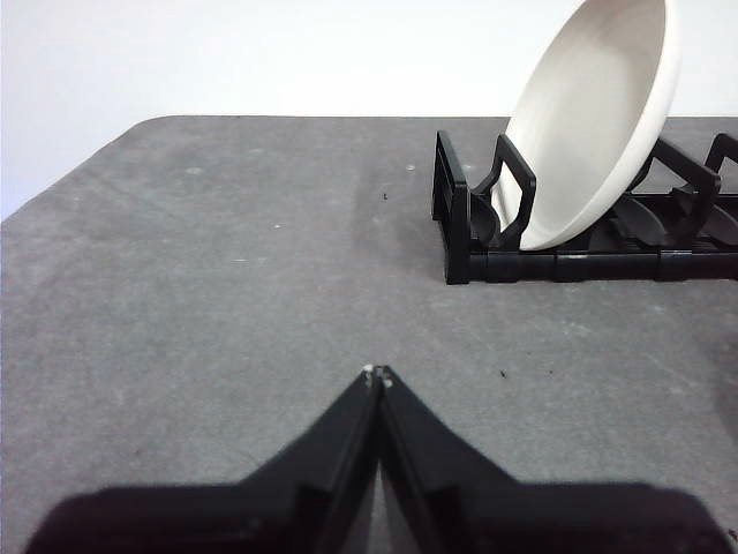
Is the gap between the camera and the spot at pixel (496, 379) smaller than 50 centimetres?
Yes.
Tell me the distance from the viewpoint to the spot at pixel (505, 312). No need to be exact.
About 36 centimetres.
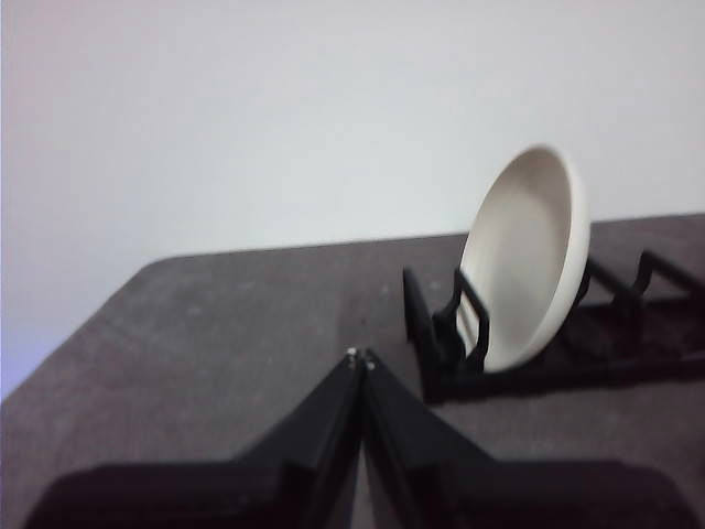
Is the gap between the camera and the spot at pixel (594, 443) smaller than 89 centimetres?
Yes.
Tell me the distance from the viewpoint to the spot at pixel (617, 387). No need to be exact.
About 42 centimetres.
